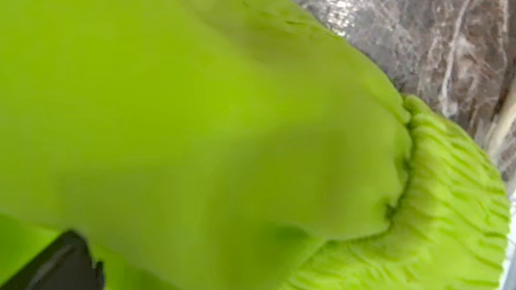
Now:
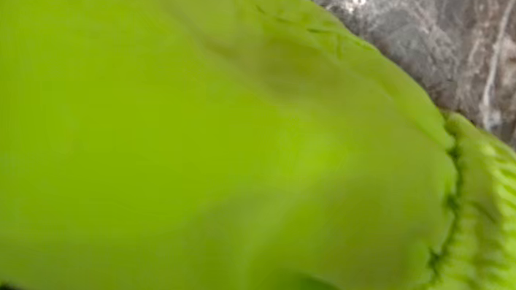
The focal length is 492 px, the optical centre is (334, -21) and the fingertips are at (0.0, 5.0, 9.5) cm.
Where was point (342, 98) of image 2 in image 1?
[313, 72]
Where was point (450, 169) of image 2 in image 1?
[405, 138]
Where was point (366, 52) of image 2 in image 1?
[336, 41]
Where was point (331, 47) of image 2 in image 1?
[305, 34]
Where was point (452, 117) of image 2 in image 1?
[409, 98]
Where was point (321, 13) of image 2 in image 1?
[298, 9]
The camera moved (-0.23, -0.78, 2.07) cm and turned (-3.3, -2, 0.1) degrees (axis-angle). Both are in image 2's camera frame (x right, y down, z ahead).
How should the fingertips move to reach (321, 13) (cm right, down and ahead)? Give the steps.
Same point in image 1: (298, 9)
Lens distortion: small
With the camera's turn undone = (298, 9) rotated by (3.3, 2, -0.1) degrees = (315, -19)
Disparity in y = -19 - 13 = -32 px
Pixels from centre = -19 - (-21) = 2 px
Depth = (focal length * move down - pixels from centre * move ahead) / disparity = (492 * (-0.78) - 2 * 2.07) / (-32) = (-383.76 - 4.14) / (-32) = -387.9 / (-32) = 12.1 cm
Right of the camera = (x - centre x) * depth / focal length = (321 - 334) * 12.1 / 492 = -0.3 cm
Down from the camera = (y - centre y) * depth / focal length = (13 - (-21)) * 12.1 / 492 = 0.8 cm
Offset = (right, down, depth) - fingertips = (-0.3, 0.8, 12.1) - (0.0, 5.0, 9.5) = (-0.3, -4.2, 2.6) cm
Between the fingers? no
